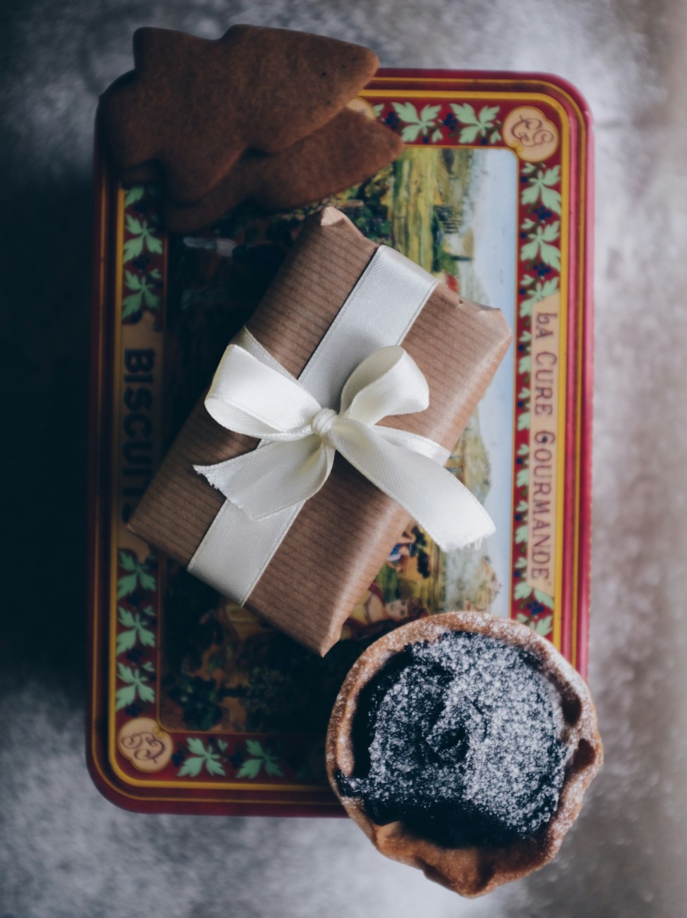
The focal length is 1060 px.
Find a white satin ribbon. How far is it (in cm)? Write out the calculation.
Location: (323, 384)
Edge pixels: (224, 593), (411, 263)
Apparent size = sqrt((411 - 224)^2 + (593 - 263)^2) = 379 px
Actual size ≈ 10.6 cm
Distance = focal length * actual size / apparent size = 1060 * 10.6 / 379 = 29.6 cm
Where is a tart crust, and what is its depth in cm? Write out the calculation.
Location: (472, 857)
Edge pixels: (450, 612), (488, 890)
Apparent size = sqrt((488 - 450)^2 + (890 - 612)^2) = 281 px
Actual size ≈ 8.0 cm
Distance = focal length * actual size / apparent size = 1060 * 8.0 / 281 = 30.2 cm
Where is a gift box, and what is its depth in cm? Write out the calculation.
Location: (345, 498)
Edge pixels: (246, 607), (400, 292)
Apparent size = sqrt((400 - 246)^2 + (607 - 292)^2) = 351 px
Actual size ≈ 9.9 cm
Distance = focal length * actual size / apparent size = 1060 * 9.9 / 351 = 29.9 cm
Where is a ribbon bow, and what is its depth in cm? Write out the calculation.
Location: (332, 432)
Edge pixels: (205, 399), (486, 512)
Apparent size = sqrt((486 - 205)^2 + (512 - 399)^2) = 303 px
Actual size ≈ 8.2 cm
Distance = focal length * actual size / apparent size = 1060 * 8.2 / 303 = 28.7 cm
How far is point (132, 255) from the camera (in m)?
0.337
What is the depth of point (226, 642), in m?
0.342
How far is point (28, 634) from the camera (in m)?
0.406
